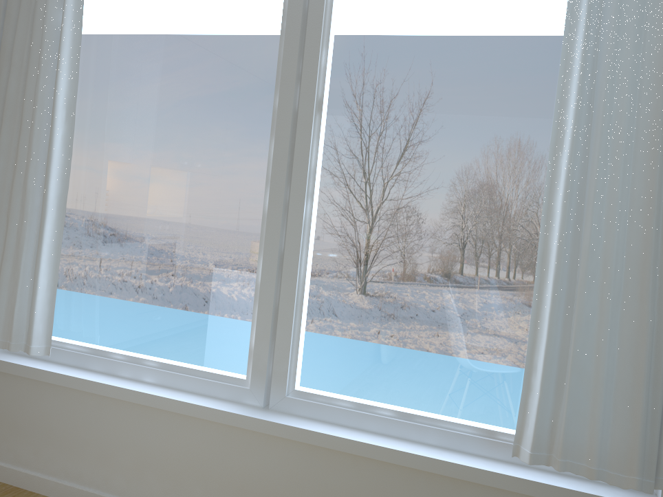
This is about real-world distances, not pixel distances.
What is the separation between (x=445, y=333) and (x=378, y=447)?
1.51 feet

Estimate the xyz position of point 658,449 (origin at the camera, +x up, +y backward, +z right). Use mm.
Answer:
(-592, -1854, 968)

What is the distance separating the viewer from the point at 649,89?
1.83 metres

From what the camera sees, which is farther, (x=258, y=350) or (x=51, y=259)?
(x=51, y=259)

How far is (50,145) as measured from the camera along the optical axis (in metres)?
2.54

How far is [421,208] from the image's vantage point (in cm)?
223

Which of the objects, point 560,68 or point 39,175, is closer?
point 560,68

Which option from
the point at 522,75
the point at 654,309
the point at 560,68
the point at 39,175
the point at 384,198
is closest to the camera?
the point at 654,309

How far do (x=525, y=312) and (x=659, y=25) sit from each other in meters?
1.01

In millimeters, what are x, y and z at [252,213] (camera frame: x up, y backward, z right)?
(142, -2444, -317)

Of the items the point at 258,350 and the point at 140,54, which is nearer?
the point at 258,350

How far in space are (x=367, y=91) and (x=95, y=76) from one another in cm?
126

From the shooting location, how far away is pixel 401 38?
223cm

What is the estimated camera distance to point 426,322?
2.24 m

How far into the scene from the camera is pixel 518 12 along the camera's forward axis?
6.88 ft

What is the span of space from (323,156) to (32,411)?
1.70m

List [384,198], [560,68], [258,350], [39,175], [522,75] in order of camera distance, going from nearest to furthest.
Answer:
[560,68]
[522,75]
[384,198]
[258,350]
[39,175]

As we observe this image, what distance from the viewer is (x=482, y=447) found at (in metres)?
2.16

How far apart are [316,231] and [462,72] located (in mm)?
804

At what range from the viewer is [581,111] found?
6.24 feet

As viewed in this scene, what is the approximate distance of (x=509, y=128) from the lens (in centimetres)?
212

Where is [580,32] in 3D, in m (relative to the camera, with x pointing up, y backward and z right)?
(0.69, -1.90, 0.79)

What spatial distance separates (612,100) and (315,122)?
3.43 ft
